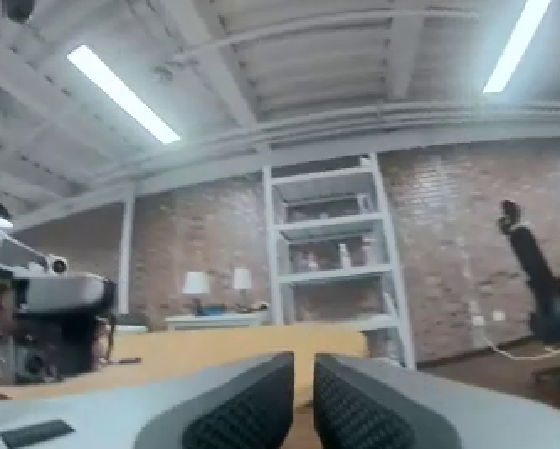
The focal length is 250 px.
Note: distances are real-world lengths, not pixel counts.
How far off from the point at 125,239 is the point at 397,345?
3283 millimetres

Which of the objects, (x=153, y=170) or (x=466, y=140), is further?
(x=153, y=170)

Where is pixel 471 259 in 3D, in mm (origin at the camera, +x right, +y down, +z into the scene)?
(1828, 349, 2022)

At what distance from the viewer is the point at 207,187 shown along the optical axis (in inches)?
116.68

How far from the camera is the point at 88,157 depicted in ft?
9.96

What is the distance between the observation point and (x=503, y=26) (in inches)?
55.74

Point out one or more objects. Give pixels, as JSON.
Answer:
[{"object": "table", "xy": [211, 342]}]

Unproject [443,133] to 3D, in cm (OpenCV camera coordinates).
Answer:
(182.0, -103.6, 241.7)

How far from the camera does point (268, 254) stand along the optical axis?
2573 mm

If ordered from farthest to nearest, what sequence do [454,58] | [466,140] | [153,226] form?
[153,226], [466,140], [454,58]

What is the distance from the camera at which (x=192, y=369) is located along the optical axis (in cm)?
45.7

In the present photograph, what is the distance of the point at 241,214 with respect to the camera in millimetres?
2762

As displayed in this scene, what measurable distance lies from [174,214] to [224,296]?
119.2cm

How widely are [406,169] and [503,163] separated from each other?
1.16 metres

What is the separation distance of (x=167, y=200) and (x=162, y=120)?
1.32 metres

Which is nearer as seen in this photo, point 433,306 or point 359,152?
point 433,306

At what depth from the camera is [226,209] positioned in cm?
282.3

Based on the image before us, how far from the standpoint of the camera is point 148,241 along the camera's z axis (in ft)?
9.82
